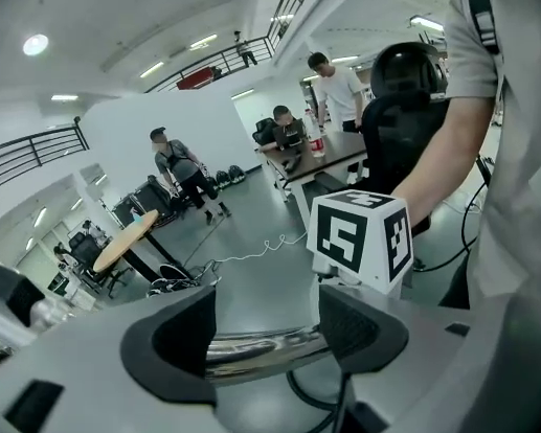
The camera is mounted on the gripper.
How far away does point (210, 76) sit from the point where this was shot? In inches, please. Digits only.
153.6

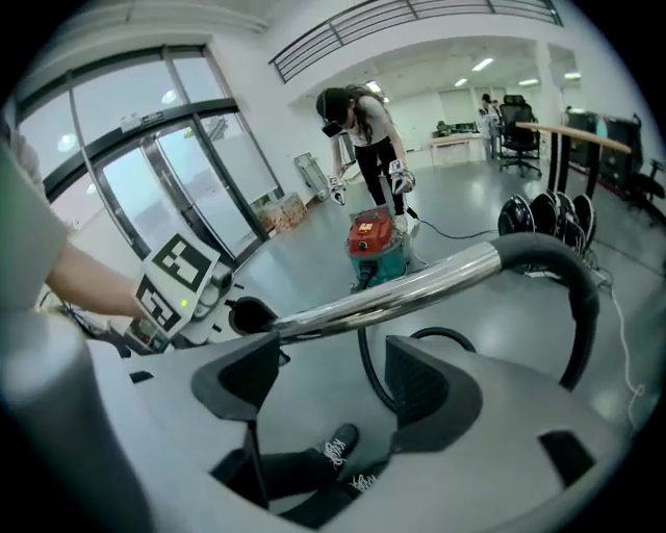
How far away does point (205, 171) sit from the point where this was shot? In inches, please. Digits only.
77.4

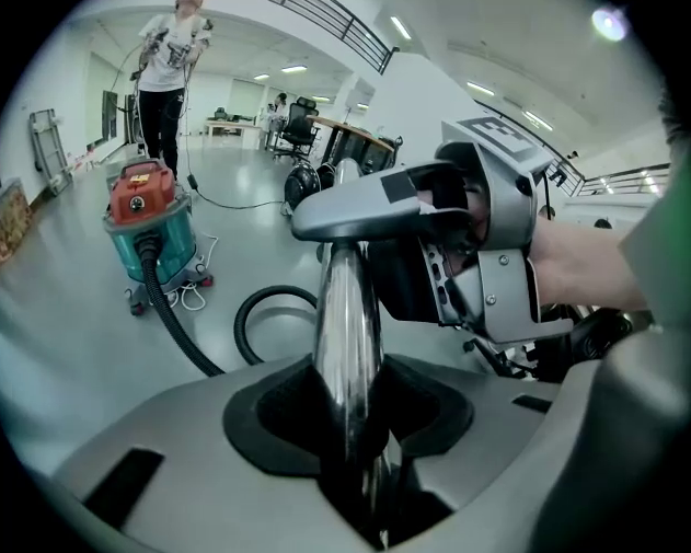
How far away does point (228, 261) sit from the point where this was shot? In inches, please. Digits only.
28.7

